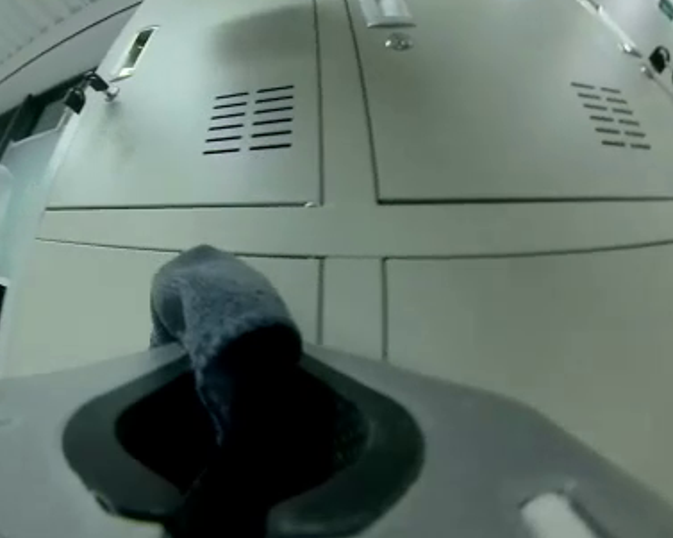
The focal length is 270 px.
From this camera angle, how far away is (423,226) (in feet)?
0.49

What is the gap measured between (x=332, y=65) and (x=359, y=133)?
0.233ft

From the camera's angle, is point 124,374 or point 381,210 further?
point 381,210

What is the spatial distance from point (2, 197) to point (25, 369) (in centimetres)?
127.1

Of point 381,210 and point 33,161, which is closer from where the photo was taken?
point 381,210

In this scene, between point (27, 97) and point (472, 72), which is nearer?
point (472, 72)

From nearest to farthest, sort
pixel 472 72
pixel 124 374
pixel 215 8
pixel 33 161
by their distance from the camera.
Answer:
1. pixel 124 374
2. pixel 472 72
3. pixel 215 8
4. pixel 33 161

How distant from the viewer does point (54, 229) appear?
0.15 metres

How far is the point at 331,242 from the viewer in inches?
5.83

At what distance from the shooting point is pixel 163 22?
201mm

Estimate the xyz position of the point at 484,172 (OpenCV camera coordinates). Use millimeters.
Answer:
(91, -52, 154)

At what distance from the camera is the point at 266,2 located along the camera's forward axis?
196 mm

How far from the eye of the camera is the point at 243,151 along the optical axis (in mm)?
160

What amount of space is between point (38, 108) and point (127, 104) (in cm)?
314.1

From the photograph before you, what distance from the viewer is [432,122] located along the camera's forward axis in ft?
0.53

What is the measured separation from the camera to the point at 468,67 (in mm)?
170

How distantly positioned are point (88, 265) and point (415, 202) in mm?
227

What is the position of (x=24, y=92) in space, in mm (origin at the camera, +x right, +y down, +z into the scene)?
(-2989, -1616, 1079)

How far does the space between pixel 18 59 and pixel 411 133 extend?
3450mm

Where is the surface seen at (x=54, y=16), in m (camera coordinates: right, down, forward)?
(-2.152, -1.970, 0.737)

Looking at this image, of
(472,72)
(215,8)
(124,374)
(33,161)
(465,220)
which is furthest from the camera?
(33,161)

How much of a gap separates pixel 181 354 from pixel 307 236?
0.09 metres

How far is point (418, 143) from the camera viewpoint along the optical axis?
0.519 feet
